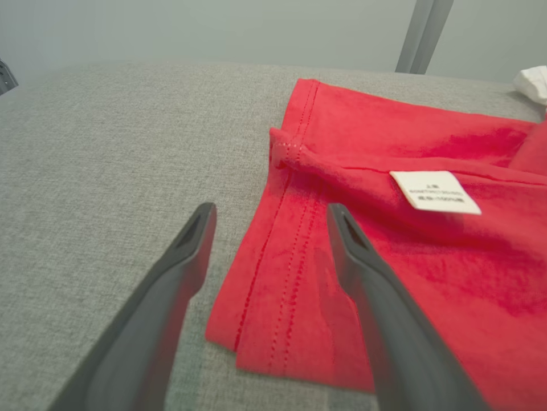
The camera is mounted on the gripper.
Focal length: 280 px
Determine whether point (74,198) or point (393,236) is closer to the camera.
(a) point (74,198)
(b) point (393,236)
(b)

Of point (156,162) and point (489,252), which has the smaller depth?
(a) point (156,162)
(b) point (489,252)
(b)

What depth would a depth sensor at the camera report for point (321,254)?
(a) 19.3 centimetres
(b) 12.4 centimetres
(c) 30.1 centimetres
(b)

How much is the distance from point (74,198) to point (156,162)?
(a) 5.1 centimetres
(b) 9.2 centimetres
(a)

